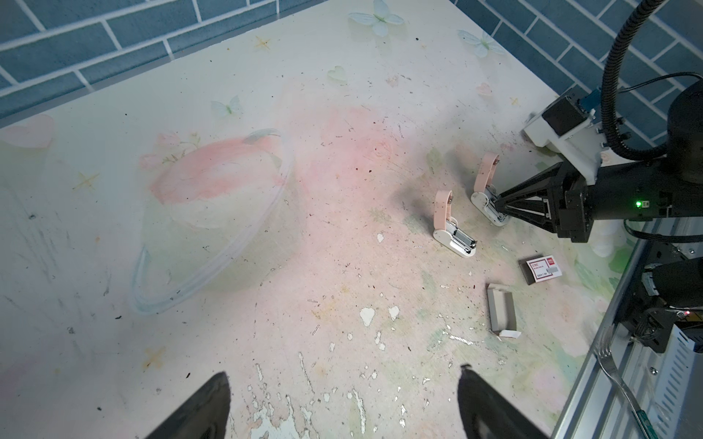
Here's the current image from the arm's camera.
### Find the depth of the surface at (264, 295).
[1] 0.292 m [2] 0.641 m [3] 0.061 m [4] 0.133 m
1

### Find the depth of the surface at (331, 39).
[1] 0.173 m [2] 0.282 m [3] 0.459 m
3

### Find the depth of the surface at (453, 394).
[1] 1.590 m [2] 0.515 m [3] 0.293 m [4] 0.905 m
3

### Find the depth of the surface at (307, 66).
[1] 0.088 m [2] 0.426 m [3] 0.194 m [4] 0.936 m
2

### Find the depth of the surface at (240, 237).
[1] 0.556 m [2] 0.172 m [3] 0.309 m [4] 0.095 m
3

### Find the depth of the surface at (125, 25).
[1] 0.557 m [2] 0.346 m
2

